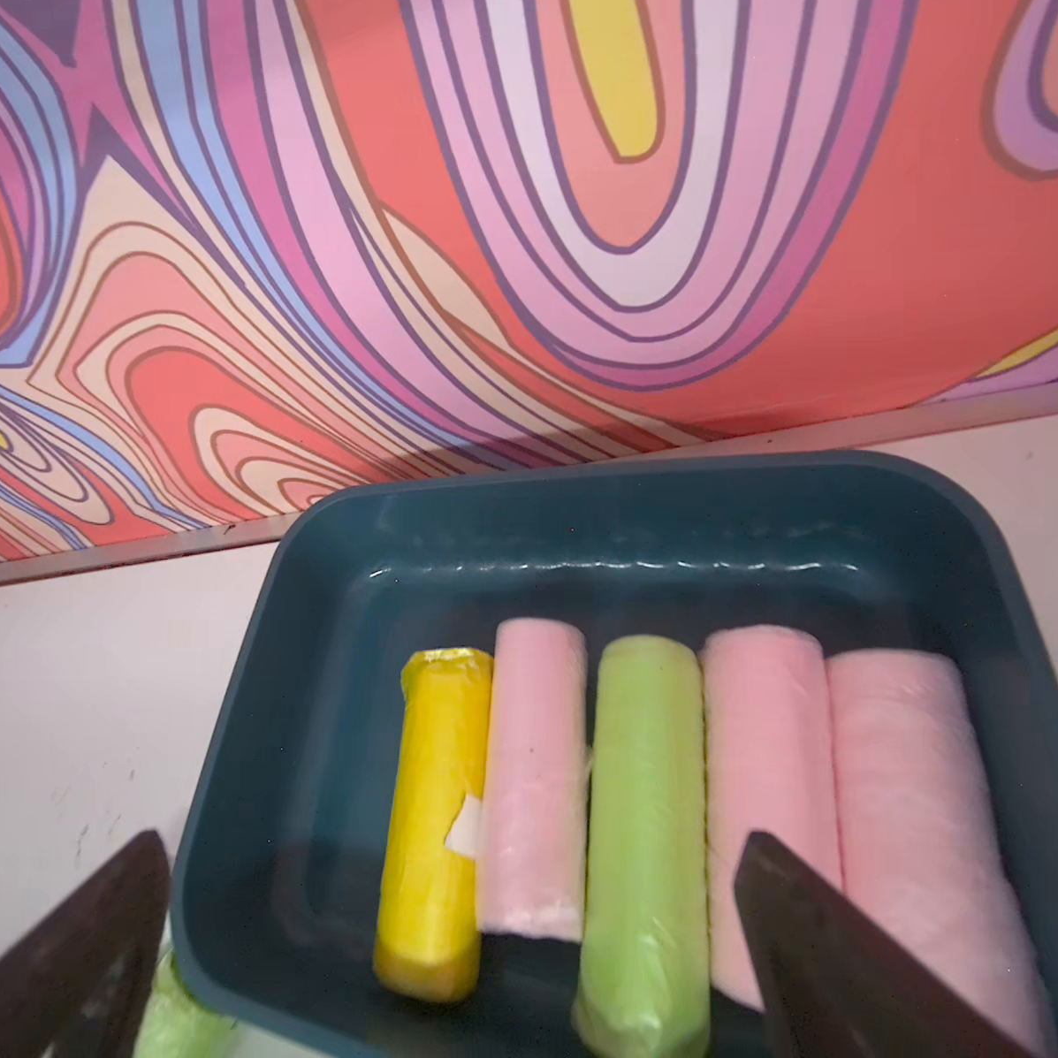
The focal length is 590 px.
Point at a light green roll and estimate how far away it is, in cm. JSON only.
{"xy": [641, 1008], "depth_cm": 22.1}
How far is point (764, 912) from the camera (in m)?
0.088
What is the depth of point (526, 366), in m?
0.380
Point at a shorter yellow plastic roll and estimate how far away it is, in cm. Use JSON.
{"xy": [429, 916], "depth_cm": 26.9}
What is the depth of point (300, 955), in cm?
30.4
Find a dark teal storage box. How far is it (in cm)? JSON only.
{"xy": [853, 547], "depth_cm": 30.1}
